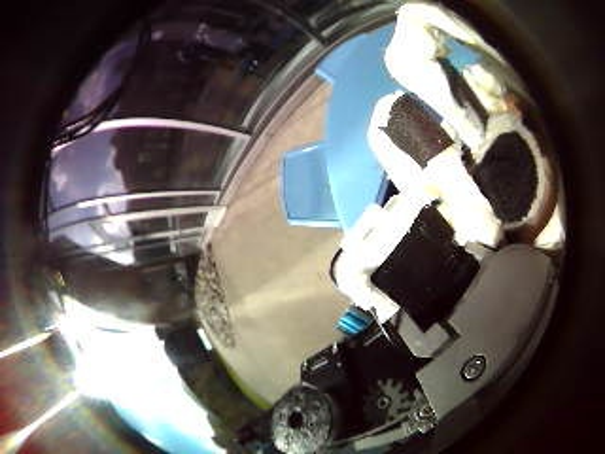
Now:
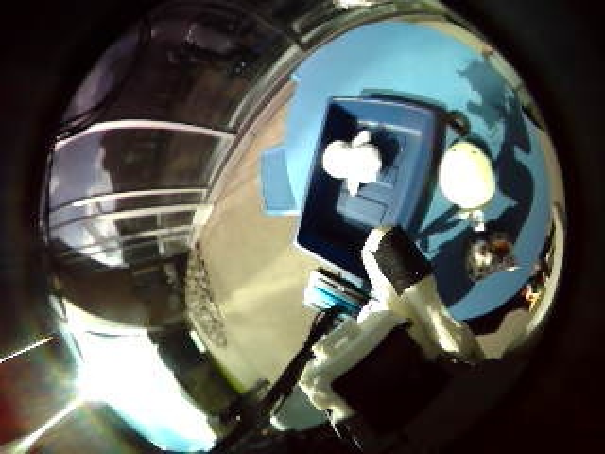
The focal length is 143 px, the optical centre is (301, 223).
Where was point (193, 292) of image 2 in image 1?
[203, 292]
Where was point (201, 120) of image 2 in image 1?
[214, 119]
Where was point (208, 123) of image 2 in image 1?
[222, 123]
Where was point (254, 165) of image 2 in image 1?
[270, 168]
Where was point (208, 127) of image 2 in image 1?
[223, 127]
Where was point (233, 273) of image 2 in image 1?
[246, 277]
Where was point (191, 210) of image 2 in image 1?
[204, 213]
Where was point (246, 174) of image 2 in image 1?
[262, 177]
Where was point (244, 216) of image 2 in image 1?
[260, 220]
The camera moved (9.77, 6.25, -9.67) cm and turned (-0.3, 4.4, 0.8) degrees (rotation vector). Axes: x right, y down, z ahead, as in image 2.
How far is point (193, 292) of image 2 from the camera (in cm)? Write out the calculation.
Same point in image 1: (203, 292)
Lens distortion: too large to triangulate
Depth by eye ~ 426.5 cm
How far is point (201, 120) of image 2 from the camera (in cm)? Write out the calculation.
Same point in image 1: (214, 119)
Lens distortion: too large to triangulate
Depth by eye ~ 113.5 cm
